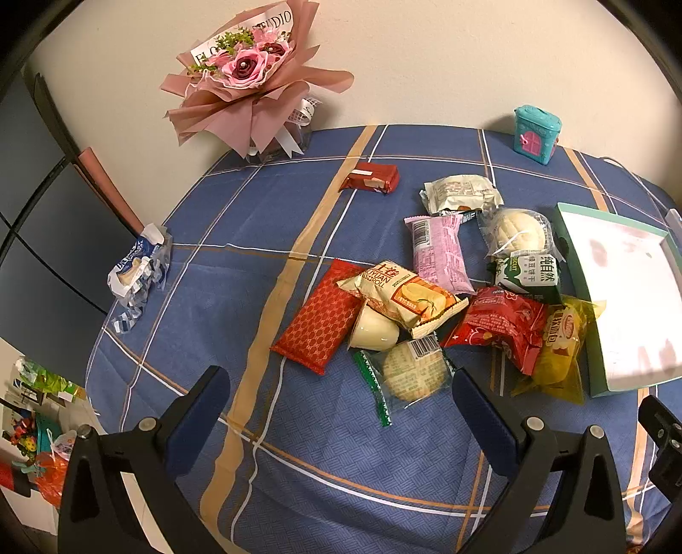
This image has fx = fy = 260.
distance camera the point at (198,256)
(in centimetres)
37.4 cm.
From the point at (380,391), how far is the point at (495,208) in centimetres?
I'd say 22.5 cm.
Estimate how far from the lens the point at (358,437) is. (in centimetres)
19.0 cm or so.
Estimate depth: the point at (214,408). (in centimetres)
Depth: 8.7 cm.
